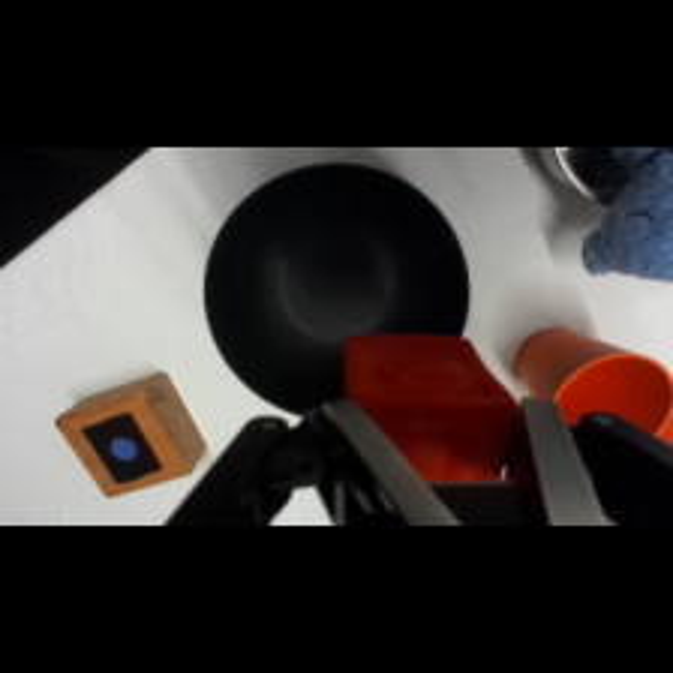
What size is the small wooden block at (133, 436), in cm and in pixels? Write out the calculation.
Physical size ≈ 8.9 cm
Endpoints: (111, 391), (156, 483)
Size in pixels = √((156 − 111)² + (483 − 391)²) = 102 px
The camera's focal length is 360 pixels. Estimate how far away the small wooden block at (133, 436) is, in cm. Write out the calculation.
Depth = focal length × physical size ÷ size in pixels = 360 × 8.9 ÷ 102 = 31.4 cm
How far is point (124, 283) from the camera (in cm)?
30.1
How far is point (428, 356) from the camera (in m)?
0.139
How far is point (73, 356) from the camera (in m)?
0.324
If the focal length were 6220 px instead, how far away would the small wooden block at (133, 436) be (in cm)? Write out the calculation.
Depth = focal length × physical size ÷ size in pixels = 6220 × 8.9 ÷ 102 = 542.7 cm
